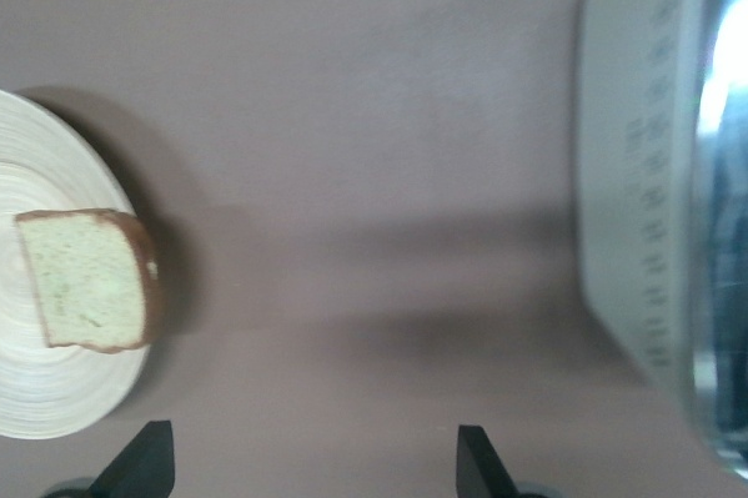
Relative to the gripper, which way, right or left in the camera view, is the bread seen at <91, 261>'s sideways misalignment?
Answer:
left
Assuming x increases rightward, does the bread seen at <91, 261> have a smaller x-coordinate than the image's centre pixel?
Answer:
yes
